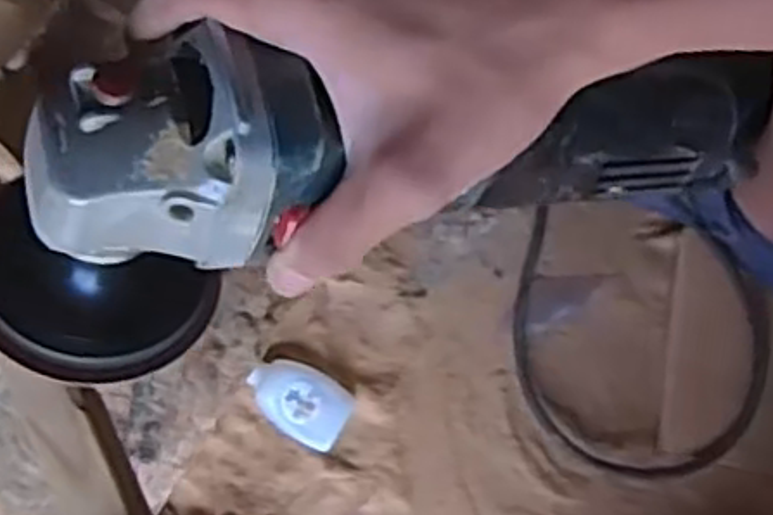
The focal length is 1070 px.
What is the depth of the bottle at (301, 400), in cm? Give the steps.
Opposite edges: (249, 374), (346, 429)
Actual span ≈ 7.3 cm
Span in the image = √((346 − 249)² + (429 − 374)²) = 112 px
Distance = focal length × actual span / span in the image = 1070 × 7.3 / 112 = 69.7 cm
